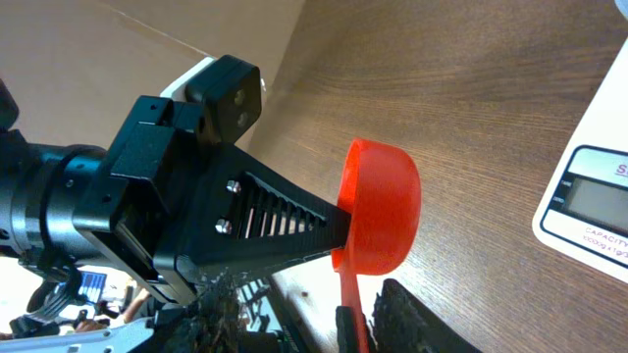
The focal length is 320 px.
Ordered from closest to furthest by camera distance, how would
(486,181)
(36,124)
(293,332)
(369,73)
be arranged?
(486,181)
(293,332)
(369,73)
(36,124)

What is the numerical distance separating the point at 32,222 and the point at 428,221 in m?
0.274

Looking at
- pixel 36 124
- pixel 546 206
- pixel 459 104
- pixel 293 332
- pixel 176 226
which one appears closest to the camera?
pixel 176 226

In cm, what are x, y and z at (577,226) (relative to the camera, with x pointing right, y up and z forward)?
(15.2, -2.9, 18.0)

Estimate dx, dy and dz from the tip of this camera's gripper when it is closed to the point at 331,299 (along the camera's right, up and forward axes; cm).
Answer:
(2.4, -11.0, 27.9)

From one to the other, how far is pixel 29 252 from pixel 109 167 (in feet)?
0.199

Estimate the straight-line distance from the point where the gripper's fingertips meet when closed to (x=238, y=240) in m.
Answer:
0.052

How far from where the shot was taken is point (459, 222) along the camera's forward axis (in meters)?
0.263

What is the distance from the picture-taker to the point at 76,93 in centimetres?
69.7

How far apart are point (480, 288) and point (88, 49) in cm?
84.2

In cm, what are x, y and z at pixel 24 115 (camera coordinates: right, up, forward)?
(-61.2, 13.0, 67.2)

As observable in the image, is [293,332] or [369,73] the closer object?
[293,332]

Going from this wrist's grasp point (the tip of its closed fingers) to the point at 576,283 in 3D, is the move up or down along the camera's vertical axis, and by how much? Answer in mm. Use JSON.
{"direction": "down", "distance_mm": 29}

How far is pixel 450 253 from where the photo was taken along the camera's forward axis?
0.857 ft

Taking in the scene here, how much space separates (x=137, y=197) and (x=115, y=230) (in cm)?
1.4

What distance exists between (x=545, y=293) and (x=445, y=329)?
182 millimetres

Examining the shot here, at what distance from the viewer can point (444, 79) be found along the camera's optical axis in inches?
12.82

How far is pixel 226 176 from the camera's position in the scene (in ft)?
0.489

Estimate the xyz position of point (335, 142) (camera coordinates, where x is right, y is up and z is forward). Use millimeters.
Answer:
(35, 50, 476)

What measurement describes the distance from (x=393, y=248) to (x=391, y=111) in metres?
0.280

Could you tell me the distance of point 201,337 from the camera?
0.199ft

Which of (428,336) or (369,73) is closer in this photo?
(428,336)

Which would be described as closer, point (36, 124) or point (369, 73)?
point (369, 73)

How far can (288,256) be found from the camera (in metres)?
0.142

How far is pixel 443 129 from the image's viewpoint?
30.7 centimetres

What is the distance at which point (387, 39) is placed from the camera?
1.442 feet

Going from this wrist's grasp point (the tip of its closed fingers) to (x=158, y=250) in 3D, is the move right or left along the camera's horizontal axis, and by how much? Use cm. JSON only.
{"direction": "left", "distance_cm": 6.0}
